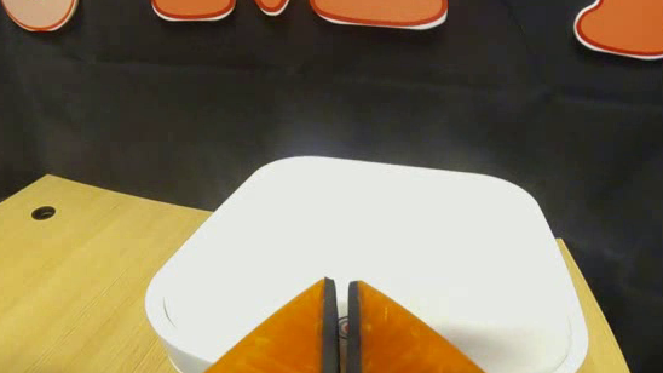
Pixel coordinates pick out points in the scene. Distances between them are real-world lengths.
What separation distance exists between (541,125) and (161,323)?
0.466 m

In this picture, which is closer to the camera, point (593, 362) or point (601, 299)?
point (593, 362)

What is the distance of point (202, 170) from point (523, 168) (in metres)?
0.496

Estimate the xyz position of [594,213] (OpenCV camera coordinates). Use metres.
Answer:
(0.420, 0.069, 0.518)

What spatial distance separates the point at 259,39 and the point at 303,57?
0.059m

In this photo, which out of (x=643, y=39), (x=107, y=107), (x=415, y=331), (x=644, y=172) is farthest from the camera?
(x=107, y=107)

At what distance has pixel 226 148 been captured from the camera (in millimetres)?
569

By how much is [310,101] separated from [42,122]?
0.611 metres

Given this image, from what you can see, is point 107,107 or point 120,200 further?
point 120,200

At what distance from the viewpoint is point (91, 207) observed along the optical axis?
0.708 m

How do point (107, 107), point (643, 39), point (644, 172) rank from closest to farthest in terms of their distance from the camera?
point (643, 39) → point (644, 172) → point (107, 107)

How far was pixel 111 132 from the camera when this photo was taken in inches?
23.96

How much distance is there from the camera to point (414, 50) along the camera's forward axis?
396 mm

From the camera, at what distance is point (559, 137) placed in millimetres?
438

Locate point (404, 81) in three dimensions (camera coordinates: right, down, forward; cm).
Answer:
(8.6, -13.6, 42.8)

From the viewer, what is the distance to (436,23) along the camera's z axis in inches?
14.31

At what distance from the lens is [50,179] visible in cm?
79.0

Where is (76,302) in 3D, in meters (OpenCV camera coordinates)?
(-0.382, 0.220, 0.473)

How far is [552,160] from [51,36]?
812 millimetres

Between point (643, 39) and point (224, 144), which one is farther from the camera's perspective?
point (224, 144)

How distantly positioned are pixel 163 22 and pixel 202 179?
0.310 m

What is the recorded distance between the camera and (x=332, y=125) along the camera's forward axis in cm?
49.5

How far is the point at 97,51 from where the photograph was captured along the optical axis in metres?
0.481
